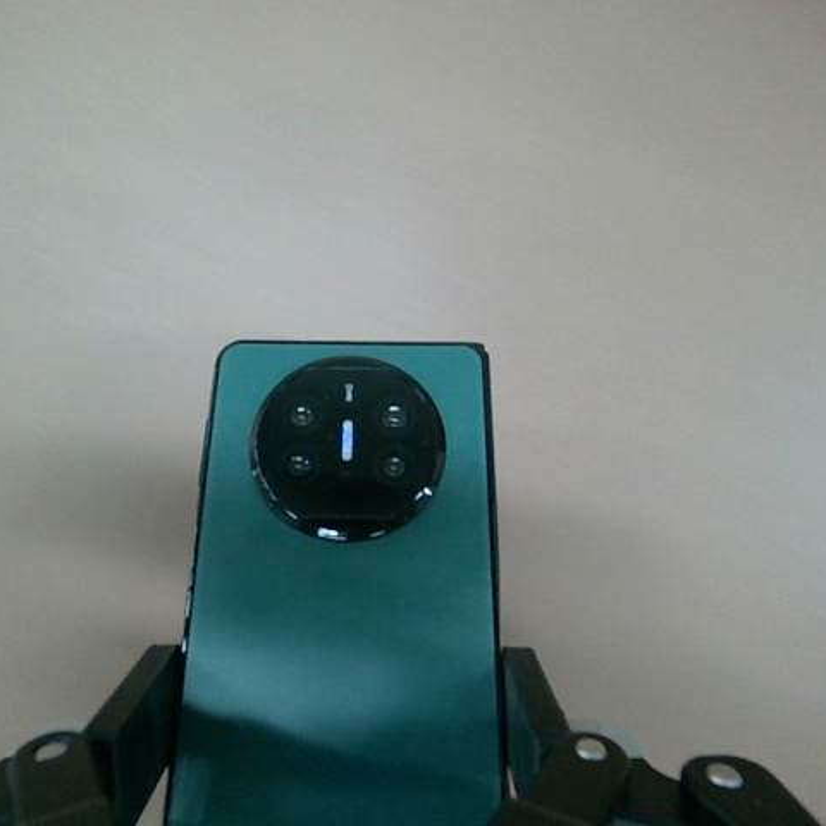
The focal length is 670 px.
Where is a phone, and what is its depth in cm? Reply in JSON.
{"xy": [345, 687], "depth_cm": 14.1}
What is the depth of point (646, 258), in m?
0.230
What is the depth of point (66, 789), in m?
0.099
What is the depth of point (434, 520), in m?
0.150
